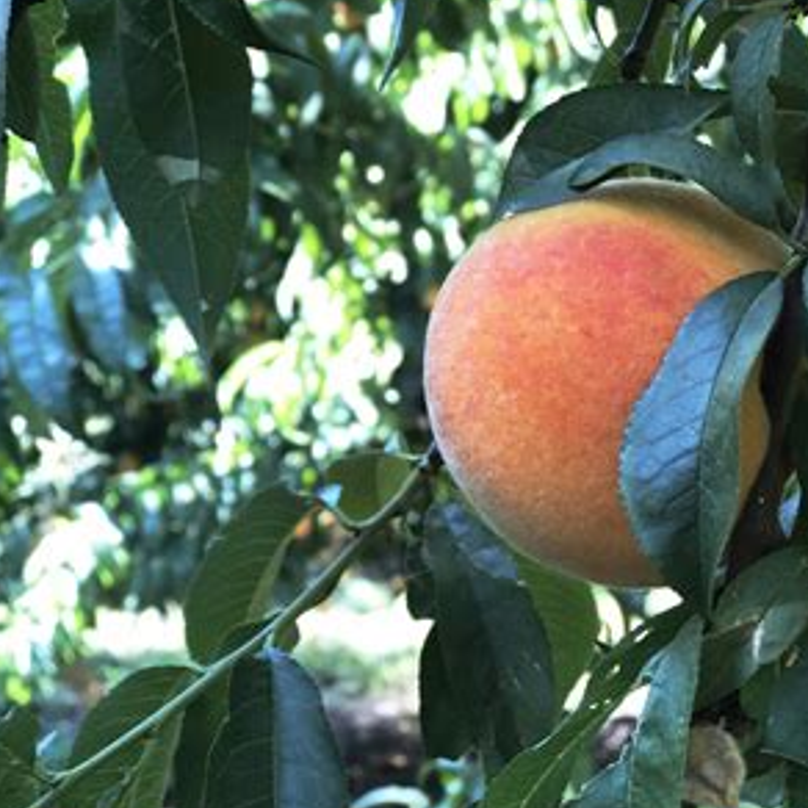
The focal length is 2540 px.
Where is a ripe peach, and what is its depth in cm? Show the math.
Location: (576, 361)
Edge pixels: (505, 538), (651, 181)
Size in the image = sqrt((651 - 505)^2 + (538 - 181)^2) = 386 px
Physical size: about 7.3 cm
Distance from the camera = focal length * physical size / size in the image = 2540 * 7.3 / 386 = 48.0 cm
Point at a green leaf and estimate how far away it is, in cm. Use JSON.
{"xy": [150, 178], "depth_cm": 52.1}
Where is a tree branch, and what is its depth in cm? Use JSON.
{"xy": [657, 6], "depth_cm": 57.8}
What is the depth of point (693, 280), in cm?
47.0
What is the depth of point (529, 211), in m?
0.491
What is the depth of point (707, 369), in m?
0.429
